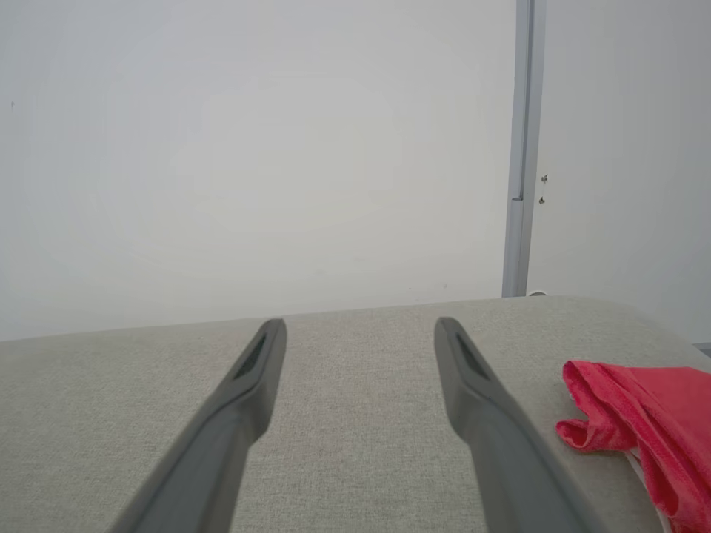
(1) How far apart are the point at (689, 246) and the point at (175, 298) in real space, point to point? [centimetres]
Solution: About 96 centimetres apart.
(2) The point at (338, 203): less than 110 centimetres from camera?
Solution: yes
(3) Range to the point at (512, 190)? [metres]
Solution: The depth is 0.62 metres.
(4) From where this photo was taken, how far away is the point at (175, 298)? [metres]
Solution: It's 0.68 metres away.
